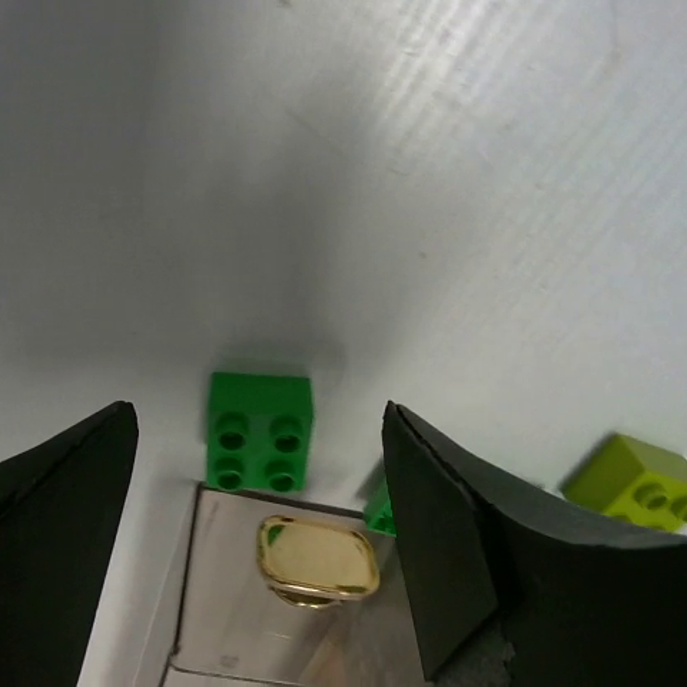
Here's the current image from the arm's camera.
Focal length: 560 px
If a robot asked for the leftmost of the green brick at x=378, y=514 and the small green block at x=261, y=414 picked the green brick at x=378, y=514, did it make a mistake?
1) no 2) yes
2

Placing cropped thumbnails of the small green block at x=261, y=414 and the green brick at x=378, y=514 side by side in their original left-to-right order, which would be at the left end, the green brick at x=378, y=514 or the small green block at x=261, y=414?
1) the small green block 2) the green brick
1

